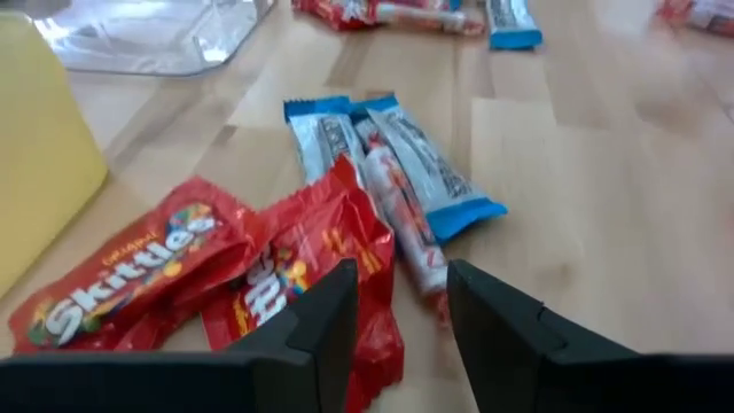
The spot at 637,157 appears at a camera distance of 7 in.
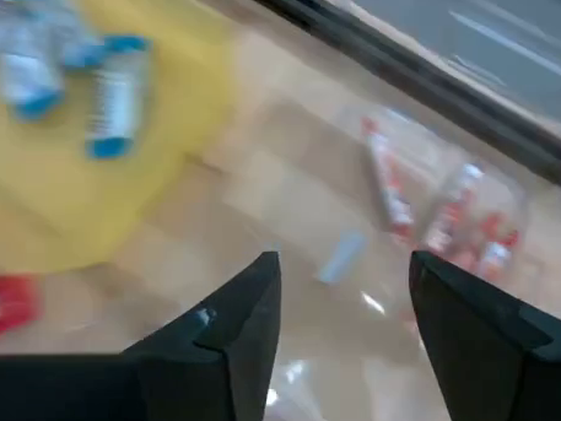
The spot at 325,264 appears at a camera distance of 10 in.
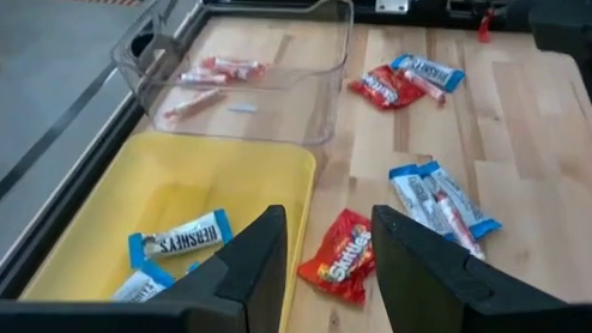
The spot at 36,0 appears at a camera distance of 110 in.
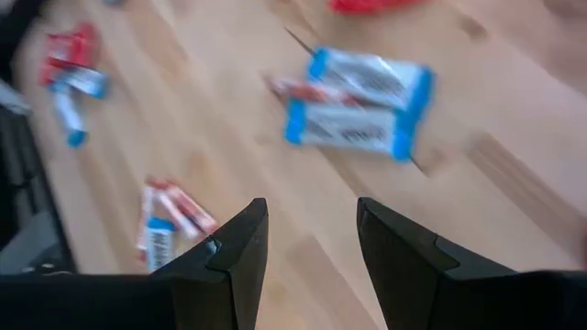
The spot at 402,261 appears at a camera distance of 3 in.
